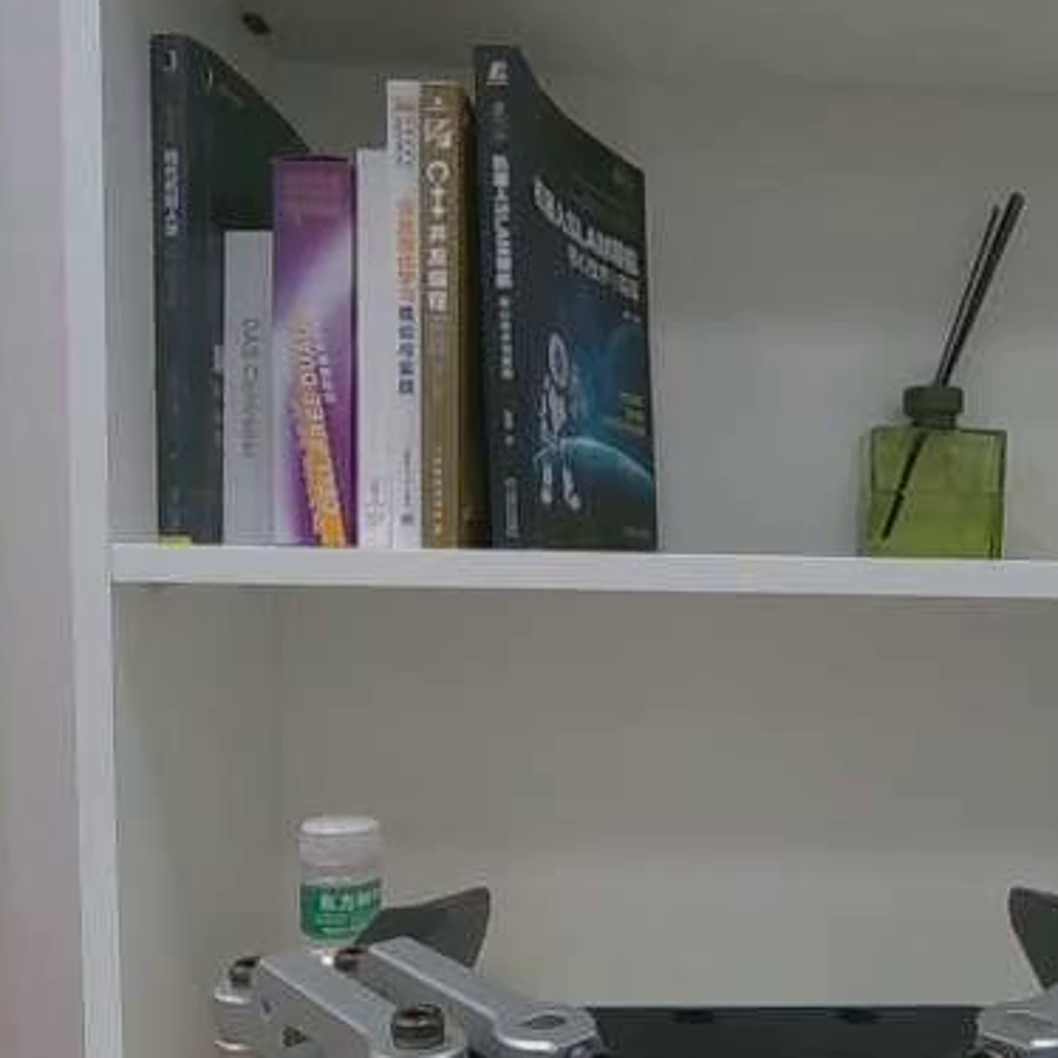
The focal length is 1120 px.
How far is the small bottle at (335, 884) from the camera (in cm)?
55.3
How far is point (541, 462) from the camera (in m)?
0.586
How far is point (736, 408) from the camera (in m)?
0.757
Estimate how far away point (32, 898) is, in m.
0.774
